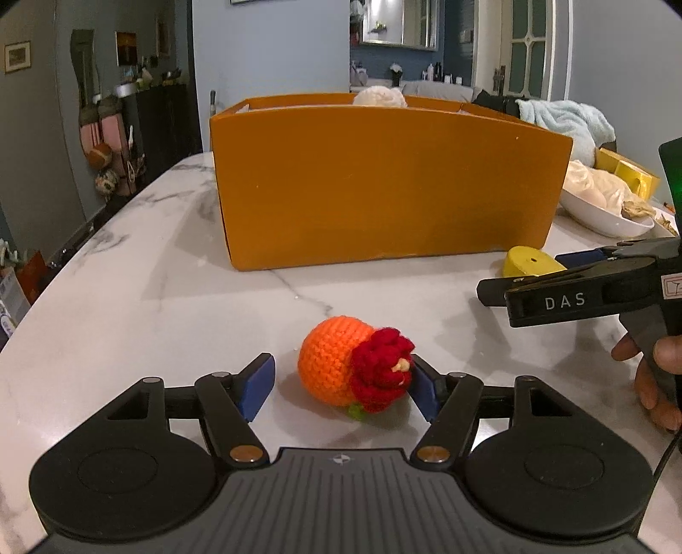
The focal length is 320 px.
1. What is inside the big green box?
The big box is orange, not green, and only a whitish, fluffy-looking thing shows above its edge.
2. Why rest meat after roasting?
Resting lets the juices settle back into the meat, so less runs out when it is cut.
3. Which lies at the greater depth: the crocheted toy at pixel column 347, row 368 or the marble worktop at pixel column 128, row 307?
the marble worktop
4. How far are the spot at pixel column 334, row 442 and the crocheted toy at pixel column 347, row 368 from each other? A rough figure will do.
~3 centimeters
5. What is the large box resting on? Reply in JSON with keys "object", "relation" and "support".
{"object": "large box", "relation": "on", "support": "white marbled table"}
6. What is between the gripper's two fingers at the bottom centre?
an orange and red crocheted item
